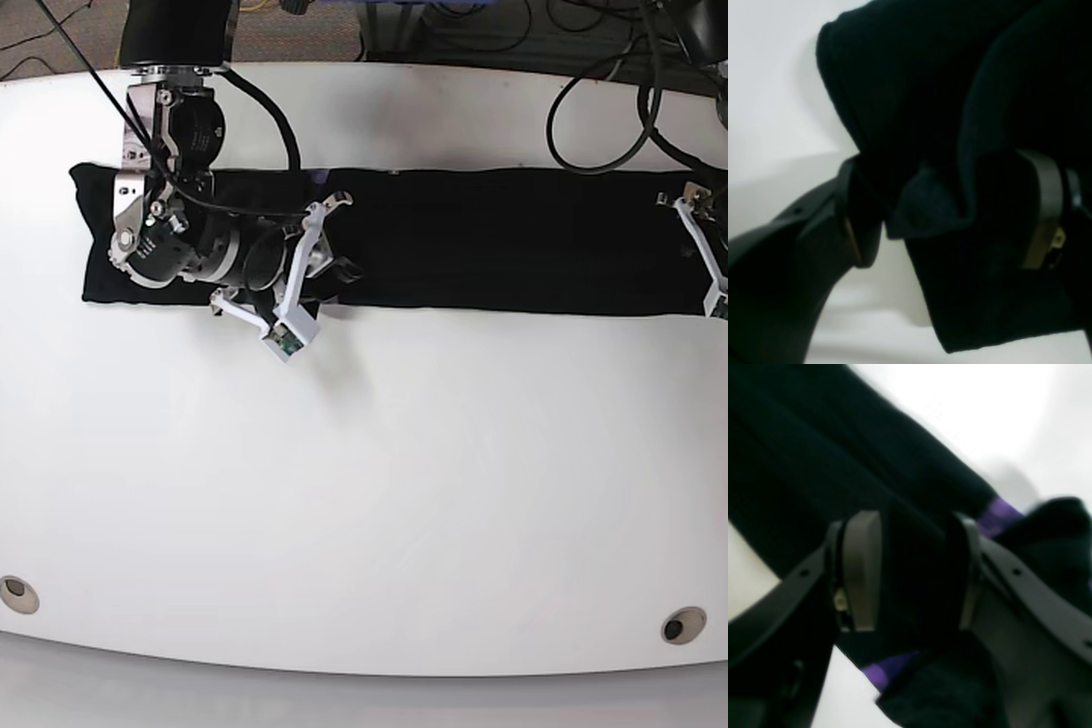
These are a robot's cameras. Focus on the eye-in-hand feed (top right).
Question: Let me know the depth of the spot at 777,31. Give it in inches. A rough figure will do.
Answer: 5 in.

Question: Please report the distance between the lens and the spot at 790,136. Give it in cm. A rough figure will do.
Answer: 15 cm.

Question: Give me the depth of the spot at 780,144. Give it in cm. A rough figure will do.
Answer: 16 cm.

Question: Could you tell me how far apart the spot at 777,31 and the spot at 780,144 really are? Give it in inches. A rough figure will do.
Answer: 2 in.

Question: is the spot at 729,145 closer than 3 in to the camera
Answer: No.

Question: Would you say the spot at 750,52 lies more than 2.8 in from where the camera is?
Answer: Yes.

